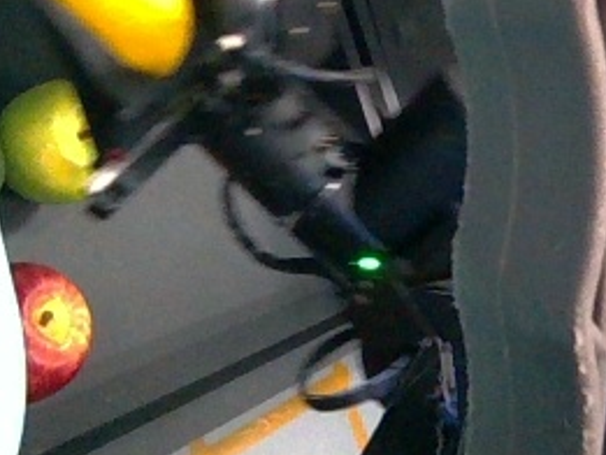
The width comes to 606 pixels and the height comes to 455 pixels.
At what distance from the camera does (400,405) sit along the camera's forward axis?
8.3cm

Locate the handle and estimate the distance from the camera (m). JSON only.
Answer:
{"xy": [579, 191], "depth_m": 0.060}

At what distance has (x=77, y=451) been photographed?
59.6cm

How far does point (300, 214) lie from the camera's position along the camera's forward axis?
408 millimetres

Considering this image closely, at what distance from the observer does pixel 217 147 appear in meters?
0.396

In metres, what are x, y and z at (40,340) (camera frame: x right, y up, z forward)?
(-0.143, -0.062, 0.539)

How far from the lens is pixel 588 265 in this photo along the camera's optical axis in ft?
0.196

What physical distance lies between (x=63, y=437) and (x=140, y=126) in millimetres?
315

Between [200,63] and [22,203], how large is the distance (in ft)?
1.042

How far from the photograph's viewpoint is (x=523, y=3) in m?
0.059

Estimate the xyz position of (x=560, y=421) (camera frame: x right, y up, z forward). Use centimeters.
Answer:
(1.7, -1.3, 6.1)

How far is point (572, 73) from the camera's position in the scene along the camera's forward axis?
0.193ft

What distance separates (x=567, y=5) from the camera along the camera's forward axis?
0.058m
